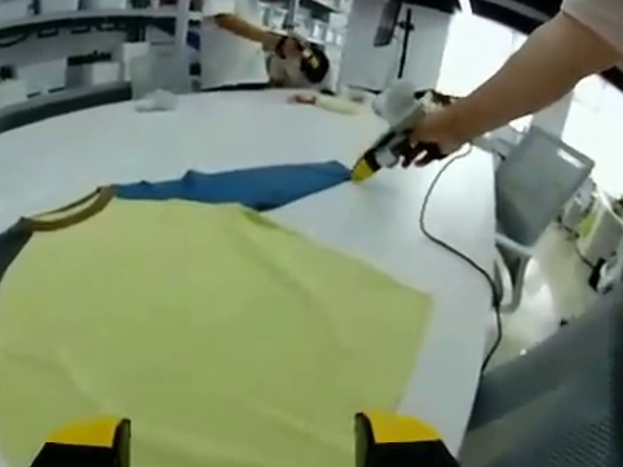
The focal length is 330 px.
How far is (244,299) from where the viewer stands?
0.27 m

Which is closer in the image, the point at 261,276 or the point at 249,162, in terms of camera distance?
the point at 261,276

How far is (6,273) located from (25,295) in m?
0.05

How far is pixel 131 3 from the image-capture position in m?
2.01

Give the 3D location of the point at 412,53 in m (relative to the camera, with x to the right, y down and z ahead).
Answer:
(1.823, -3.034, 4.769)

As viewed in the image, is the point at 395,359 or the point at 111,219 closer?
the point at 395,359

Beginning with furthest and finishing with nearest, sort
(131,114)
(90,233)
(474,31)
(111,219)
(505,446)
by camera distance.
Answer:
(474,31) → (131,114) → (111,219) → (90,233) → (505,446)

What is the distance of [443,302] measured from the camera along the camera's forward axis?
335mm

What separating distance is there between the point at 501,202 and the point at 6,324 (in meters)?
1.24

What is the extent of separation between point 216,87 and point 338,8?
372.3cm

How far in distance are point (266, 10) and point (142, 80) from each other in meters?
1.79

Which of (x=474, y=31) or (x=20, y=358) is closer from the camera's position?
(x=20, y=358)

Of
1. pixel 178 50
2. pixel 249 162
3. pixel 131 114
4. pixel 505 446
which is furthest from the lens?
pixel 178 50

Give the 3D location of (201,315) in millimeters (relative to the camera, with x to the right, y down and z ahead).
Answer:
(-87, 65, 244)

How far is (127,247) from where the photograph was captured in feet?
0.96

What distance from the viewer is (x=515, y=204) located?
917 mm

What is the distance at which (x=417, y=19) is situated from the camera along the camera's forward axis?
14.834 ft

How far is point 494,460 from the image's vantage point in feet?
0.58

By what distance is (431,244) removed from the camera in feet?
1.47

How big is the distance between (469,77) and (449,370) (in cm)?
574.9

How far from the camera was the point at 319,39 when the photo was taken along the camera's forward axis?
3.95m

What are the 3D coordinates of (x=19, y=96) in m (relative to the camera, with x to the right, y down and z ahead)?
(-1.665, -0.915, 1.249)

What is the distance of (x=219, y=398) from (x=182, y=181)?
0.34 meters
